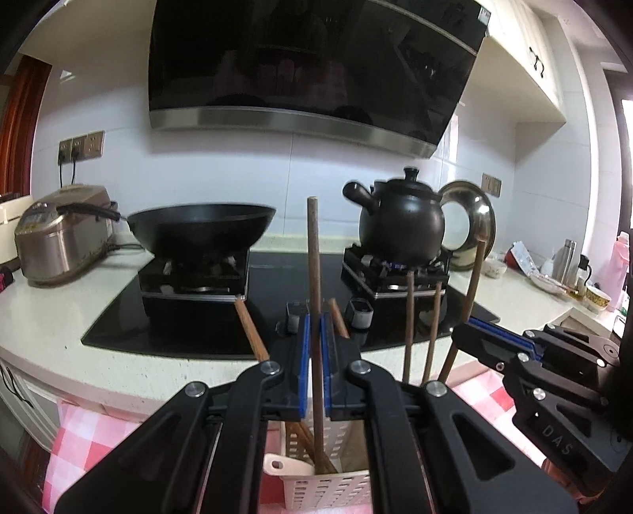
Estimate the extra distance from the camera to the wok @ 201,229 compared with the brown wooden chopstick @ 314,277.
20.7 centimetres.
Estimate the extra distance from the camera to the black clay pot @ 403,221 compared with the beige spoon @ 283,466.
36.2 centimetres.
Estimate the extra distance from the camera to the steel lid @ 474,220 compared with the spot at 370,314.
27.0 centimetres.
Estimate the extra distance from the camera to the spot at 279,260 compared with the spot at 165,330.
34.1 centimetres.
Estimate the extra distance from the camera to the spot at 451,191 compared with the black hob @ 273,284.
20.2 centimetres.
distance from camera to the spot at 359,59?
46.3 centimetres.
The spot at 347,426 or the spot at 297,132, which one's closer?
The spot at 347,426.
How far does the beige spoon @ 283,466 sit from the black clay pot @ 403,221?
46.8 centimetres.
